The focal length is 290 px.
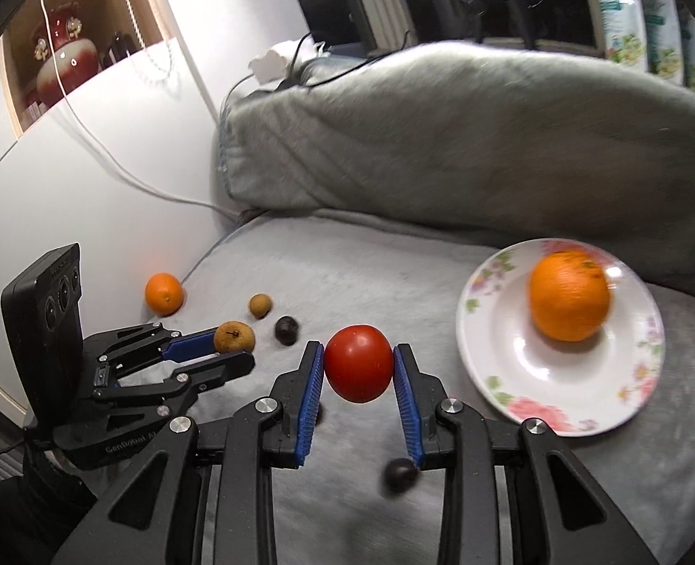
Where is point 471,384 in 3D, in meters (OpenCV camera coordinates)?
(0.092, 0.076, 0.191)

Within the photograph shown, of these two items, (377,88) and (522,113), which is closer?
(522,113)

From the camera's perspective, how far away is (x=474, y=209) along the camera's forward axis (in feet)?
0.832

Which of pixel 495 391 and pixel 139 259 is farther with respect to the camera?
pixel 139 259

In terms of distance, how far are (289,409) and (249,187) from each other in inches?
16.43

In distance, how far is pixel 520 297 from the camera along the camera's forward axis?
0.704 ft

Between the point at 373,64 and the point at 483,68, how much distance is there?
0.116m

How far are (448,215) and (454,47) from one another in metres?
0.174

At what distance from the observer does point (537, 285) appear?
17.7cm

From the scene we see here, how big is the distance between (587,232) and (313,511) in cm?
32.3

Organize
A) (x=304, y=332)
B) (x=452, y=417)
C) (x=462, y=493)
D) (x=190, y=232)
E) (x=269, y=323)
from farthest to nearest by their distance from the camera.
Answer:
1. (x=190, y=232)
2. (x=269, y=323)
3. (x=304, y=332)
4. (x=452, y=417)
5. (x=462, y=493)

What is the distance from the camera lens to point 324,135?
0.970ft

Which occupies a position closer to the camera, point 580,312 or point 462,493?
point 462,493

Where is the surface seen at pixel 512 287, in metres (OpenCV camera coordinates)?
(0.142, 0.005, 0.218)

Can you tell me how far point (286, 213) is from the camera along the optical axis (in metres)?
0.464

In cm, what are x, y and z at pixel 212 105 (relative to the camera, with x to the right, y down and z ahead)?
(-23.9, -30.7, 39.1)

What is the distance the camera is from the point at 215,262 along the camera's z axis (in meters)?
0.438

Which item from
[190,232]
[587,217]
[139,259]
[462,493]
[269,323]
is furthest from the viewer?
[190,232]

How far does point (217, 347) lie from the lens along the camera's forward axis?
0.573ft

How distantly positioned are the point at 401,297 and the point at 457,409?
0.199 meters

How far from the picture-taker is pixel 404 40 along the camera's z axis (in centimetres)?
71.3

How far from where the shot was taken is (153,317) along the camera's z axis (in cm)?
40.8
